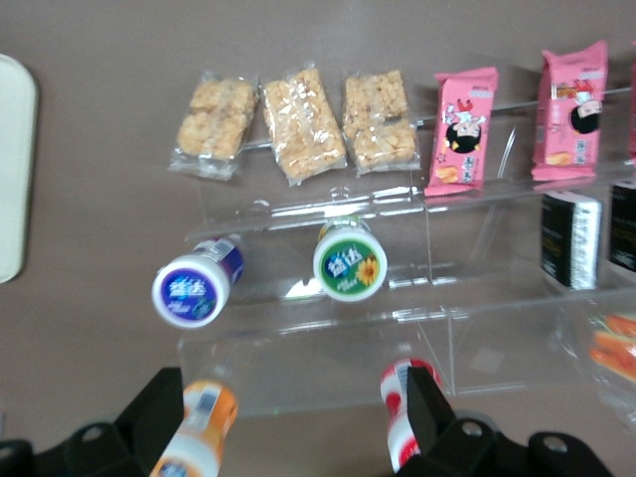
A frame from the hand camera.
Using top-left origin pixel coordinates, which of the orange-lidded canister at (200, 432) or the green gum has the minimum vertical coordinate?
the green gum
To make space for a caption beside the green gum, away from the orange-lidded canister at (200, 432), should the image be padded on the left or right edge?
right
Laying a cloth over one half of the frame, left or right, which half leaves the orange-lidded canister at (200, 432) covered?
left
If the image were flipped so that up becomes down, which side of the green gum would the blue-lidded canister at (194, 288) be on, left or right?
left
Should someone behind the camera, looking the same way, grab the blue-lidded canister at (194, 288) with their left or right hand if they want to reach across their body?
right
